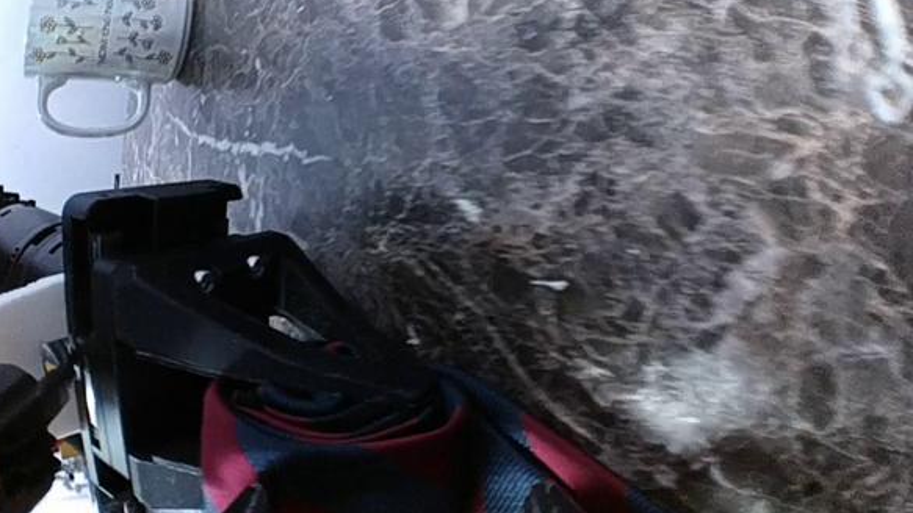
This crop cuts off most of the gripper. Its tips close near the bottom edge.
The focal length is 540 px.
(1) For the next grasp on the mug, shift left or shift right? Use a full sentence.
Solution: For alignment with the mug, the direction of travel is left.
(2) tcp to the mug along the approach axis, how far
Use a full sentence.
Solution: The approach depth from the fingertips to the mug is about 27.4 cm.
